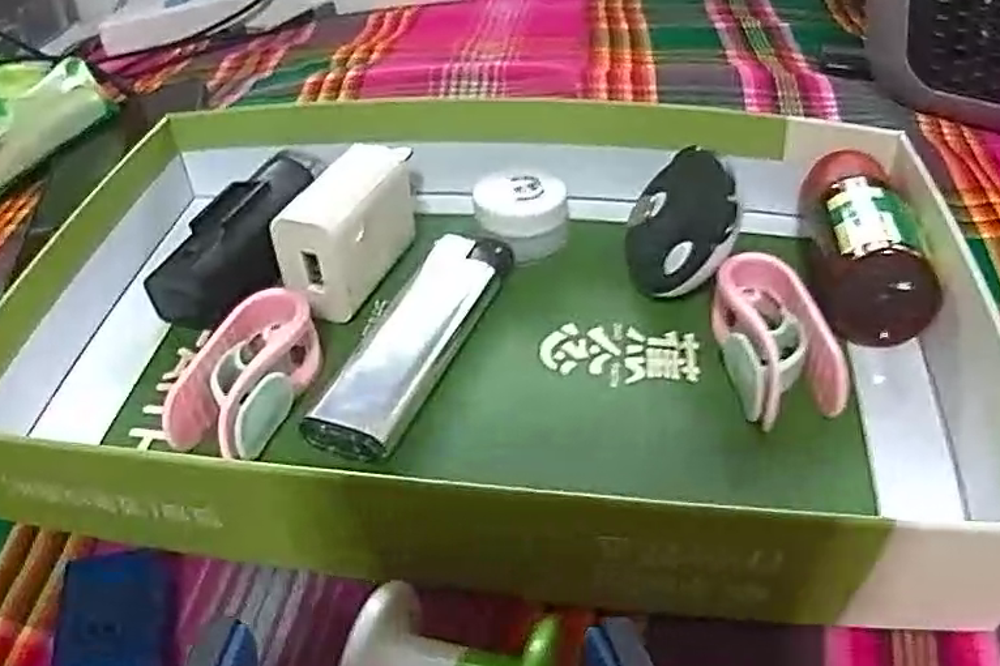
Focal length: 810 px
1. If this photo were flipped upside down, would the white charger plug appear below the silver lighter?
yes
2. Going left to right through the image, is the brown bottle at (868, 259) the first of the brown bottle at (868, 259) and the black key fob you would count?
no
3. To drag the black pack away from the black key fob, should I pull it leftward in the picture?
yes
4. Trimming a strip off just one side edge, which side, right or left, would you crop to cut out the brown bottle at (868, 259) but keep the white charger plug?
right
5. If you swept your eyes up from the bottom edge of the picture, which of the white charger plug or the silver lighter would you come to first?
the silver lighter
6. Which direction, right or left, would a camera pan that heads away from the white charger plug?
right
